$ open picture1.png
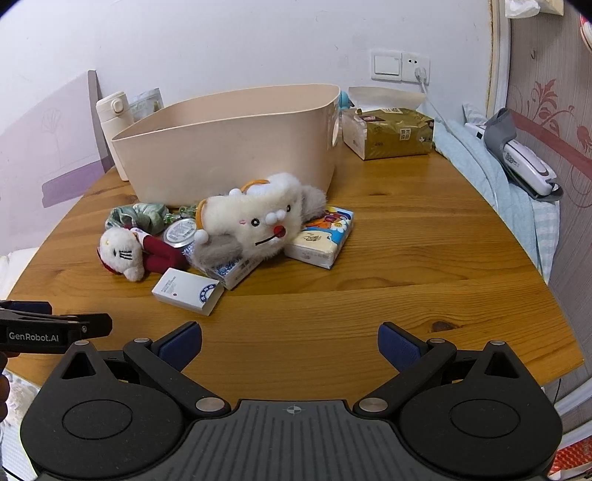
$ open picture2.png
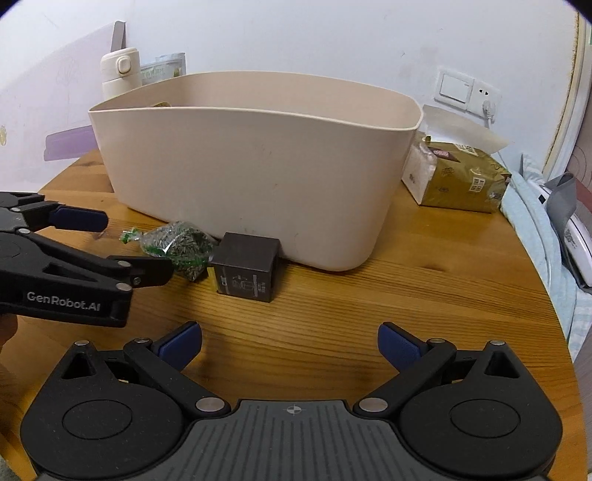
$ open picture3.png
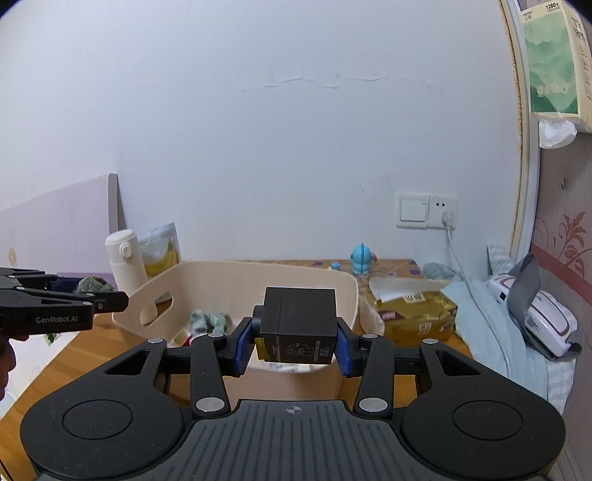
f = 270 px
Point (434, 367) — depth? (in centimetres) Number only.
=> 7.0
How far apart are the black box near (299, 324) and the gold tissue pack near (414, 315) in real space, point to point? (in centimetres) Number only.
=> 29.6
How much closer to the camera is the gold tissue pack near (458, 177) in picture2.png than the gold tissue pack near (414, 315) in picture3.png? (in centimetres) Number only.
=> 9.7
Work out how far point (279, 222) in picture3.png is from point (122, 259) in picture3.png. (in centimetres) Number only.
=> 38.9
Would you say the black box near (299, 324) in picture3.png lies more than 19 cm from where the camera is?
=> no
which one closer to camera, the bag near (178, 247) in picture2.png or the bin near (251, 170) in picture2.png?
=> bin
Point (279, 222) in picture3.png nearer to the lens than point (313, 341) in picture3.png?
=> no
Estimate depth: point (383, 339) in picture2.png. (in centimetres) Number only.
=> 12.3
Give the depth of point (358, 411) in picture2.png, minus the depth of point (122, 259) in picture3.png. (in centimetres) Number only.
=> -35.3
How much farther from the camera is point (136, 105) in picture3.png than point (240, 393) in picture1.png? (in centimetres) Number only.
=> 42.0
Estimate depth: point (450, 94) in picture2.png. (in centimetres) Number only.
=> 46.0
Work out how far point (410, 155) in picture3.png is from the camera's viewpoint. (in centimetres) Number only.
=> 58.8
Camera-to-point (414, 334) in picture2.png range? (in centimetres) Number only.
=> 17.4
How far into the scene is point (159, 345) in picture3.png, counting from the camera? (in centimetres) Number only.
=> 8.4
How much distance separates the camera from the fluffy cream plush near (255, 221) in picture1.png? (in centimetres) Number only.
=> 21.3
